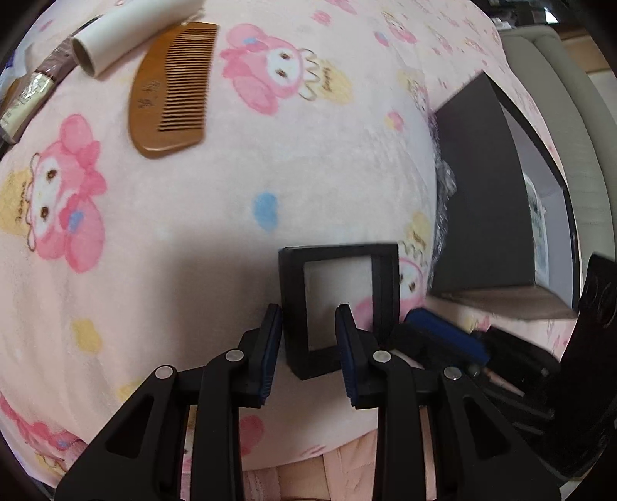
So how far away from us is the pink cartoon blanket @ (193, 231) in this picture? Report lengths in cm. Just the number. 10.1
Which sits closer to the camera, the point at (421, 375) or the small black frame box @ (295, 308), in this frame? point at (421, 375)
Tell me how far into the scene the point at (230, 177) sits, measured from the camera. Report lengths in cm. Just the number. 10.9
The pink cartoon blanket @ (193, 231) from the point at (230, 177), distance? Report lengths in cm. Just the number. 3.2
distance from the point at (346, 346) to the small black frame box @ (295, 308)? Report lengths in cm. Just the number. 3.3
